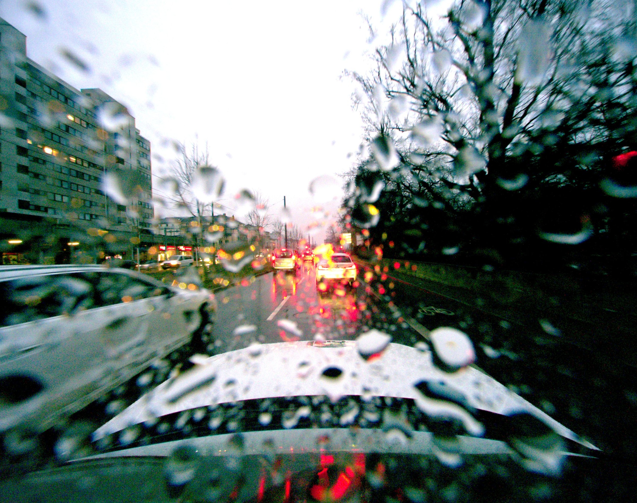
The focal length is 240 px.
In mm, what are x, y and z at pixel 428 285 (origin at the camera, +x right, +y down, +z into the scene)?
(4127, 1373, 9292)

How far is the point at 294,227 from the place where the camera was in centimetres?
4179

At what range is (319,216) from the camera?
52777 mm

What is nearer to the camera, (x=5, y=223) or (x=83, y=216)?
(x=5, y=223)

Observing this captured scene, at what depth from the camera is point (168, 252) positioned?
6755cm

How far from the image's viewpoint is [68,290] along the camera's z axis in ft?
6.92

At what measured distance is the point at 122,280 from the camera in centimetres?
273

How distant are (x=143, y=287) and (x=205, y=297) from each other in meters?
0.88

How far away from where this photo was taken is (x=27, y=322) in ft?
5.80

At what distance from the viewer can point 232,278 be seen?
13.3 meters

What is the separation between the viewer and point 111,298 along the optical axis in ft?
8.15

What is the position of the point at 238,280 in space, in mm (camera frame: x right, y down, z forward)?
(-4344, 1538, 12196)

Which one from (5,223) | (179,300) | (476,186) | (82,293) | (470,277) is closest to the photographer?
(82,293)

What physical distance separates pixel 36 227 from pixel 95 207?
91.7 feet

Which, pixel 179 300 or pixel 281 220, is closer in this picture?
pixel 179 300

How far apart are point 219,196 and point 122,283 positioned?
31.4 feet

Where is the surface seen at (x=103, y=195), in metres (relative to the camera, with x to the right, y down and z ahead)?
(-49.38, -12.11, 53.63)

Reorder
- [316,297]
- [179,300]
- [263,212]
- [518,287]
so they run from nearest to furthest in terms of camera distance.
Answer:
[179,300], [518,287], [316,297], [263,212]

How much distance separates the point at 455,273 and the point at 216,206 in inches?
414

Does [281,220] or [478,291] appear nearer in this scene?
[478,291]

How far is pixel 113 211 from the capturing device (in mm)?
54656

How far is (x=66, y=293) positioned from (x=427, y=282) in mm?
11495

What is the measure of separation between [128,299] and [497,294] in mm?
7955
